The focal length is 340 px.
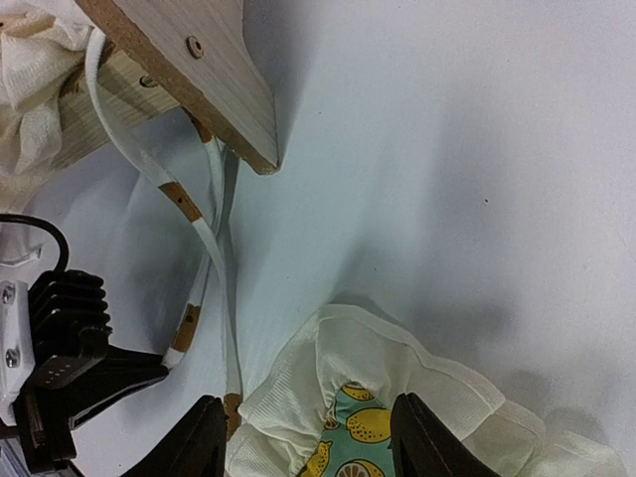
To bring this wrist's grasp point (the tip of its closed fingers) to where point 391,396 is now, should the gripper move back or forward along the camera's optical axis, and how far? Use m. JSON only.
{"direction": "forward", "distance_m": 0.041}

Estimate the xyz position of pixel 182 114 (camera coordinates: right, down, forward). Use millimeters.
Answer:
(-113, -109, 273)

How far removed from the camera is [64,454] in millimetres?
109

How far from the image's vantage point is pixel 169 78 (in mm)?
126

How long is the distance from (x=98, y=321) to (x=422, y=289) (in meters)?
0.148

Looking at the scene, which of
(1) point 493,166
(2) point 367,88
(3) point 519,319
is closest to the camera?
(3) point 519,319

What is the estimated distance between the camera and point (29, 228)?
33.2cm

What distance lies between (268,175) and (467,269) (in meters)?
0.136

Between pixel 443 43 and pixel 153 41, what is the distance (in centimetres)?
19.7

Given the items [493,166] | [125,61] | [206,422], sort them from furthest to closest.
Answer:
1. [493,166]
2. [125,61]
3. [206,422]

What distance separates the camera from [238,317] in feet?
0.655

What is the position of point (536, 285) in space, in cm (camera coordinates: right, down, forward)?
(11.6, 2.4, 14.9)

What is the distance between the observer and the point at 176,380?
0.202 meters

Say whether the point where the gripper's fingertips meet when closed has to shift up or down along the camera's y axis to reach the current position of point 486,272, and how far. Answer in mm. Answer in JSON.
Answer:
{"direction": "up", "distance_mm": 35}

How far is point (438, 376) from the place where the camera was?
139 millimetres

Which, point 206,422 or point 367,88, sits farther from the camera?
point 367,88

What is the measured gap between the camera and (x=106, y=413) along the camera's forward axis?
0.215 metres

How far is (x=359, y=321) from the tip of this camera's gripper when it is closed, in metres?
0.066

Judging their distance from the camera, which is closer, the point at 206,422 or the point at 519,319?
the point at 206,422

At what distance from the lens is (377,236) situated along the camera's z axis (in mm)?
186

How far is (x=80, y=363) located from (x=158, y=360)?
110 millimetres

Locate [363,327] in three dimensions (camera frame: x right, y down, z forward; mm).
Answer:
(24, 40, 152)

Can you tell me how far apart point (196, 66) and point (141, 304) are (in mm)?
173

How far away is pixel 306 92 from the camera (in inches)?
9.13

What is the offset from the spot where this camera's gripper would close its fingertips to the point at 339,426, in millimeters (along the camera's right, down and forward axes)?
(13, 28, 37)

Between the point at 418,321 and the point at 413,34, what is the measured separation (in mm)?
204

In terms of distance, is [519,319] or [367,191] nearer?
[519,319]
